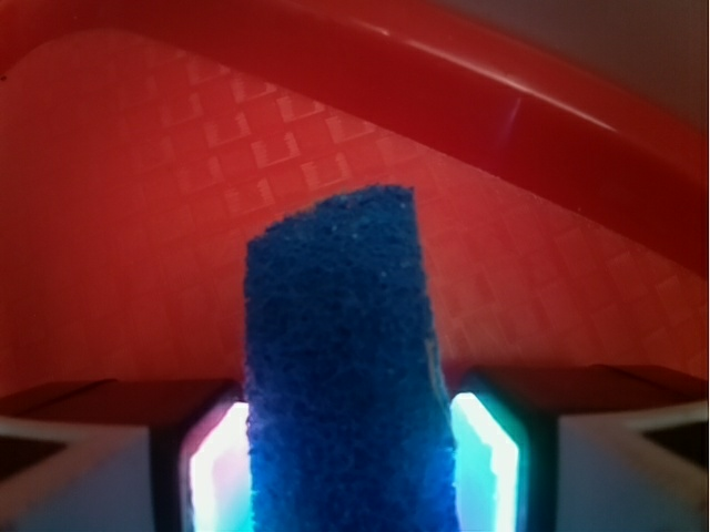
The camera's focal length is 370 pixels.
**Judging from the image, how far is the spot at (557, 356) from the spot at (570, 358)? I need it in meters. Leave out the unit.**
0.003

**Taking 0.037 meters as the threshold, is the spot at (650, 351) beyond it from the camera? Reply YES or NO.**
YES

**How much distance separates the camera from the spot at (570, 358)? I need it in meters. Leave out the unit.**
0.074

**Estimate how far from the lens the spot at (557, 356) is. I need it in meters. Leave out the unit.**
0.074

